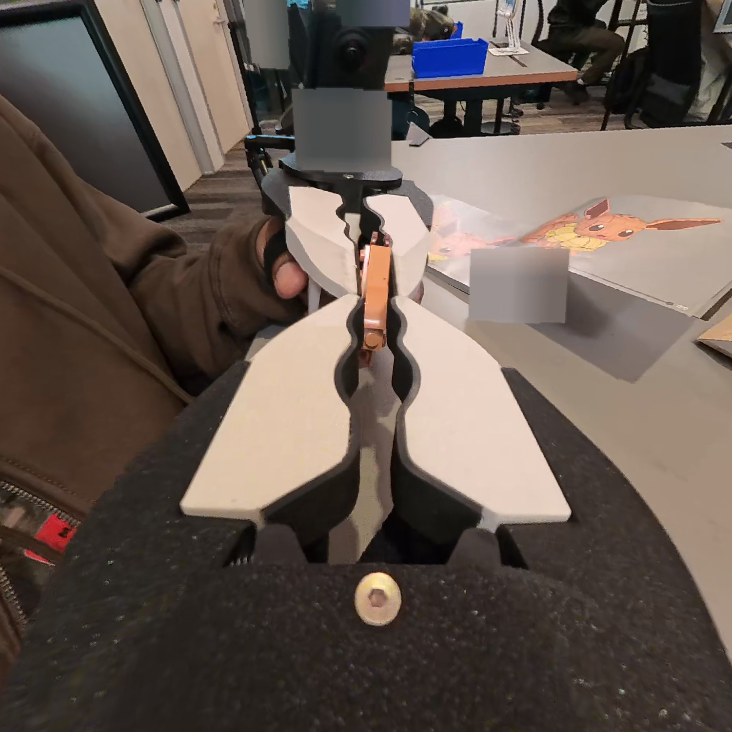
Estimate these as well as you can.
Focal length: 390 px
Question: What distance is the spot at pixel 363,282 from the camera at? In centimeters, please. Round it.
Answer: I'd estimate 15 centimeters.

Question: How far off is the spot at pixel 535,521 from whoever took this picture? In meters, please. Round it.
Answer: Its depth is about 0.07 meters.

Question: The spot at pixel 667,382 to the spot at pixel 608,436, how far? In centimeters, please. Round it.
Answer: About 7 centimeters apart.

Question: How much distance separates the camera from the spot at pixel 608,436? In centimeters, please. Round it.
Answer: 23 centimeters.

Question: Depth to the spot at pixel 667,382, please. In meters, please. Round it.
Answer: It's roughly 0.25 meters from the lens.

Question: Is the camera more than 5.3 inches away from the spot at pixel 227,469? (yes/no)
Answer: No.

